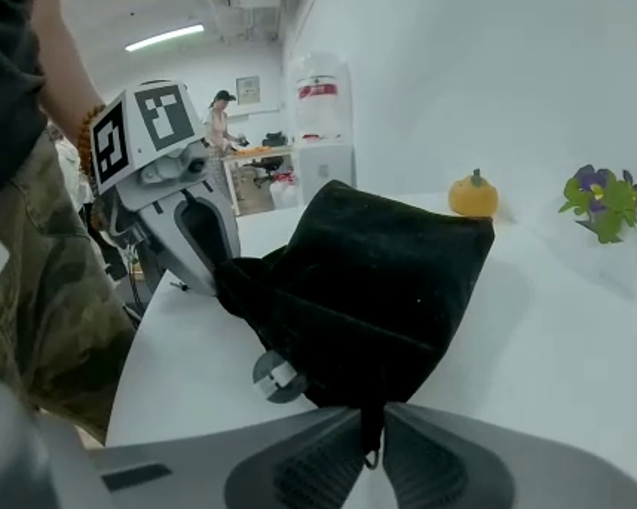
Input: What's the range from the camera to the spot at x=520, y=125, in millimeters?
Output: 293 mm
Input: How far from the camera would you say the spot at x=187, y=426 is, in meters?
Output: 0.122 m
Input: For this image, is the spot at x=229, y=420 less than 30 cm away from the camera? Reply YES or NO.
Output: YES
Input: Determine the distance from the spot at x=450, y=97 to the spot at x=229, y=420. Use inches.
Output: 28.4 in
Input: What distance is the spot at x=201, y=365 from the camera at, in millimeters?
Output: 166 mm
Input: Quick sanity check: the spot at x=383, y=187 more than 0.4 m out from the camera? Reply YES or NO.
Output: YES
